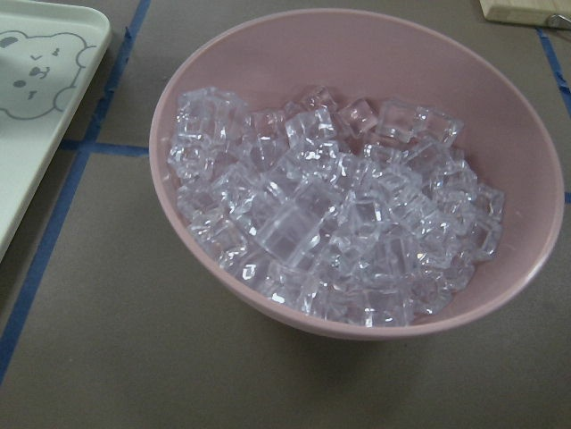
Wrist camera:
> Identify the one closer to the camera: the point at <206, 19> or the point at <343, 119>.
the point at <343, 119>
> Is the point at <236, 340> more distant from the camera than 0.2 meters? (Y/N)
Y
> From this vantage point, how far off is the point at <14, 389>? Roughly is fine.
0.23 meters
> I'd like the distance from the camera to the point at <327, 342>. Roughly is fine.
0.25 meters
> How far into the scene is the point at <540, 169>, counting from the camera? Roughly is fine.
0.22 meters
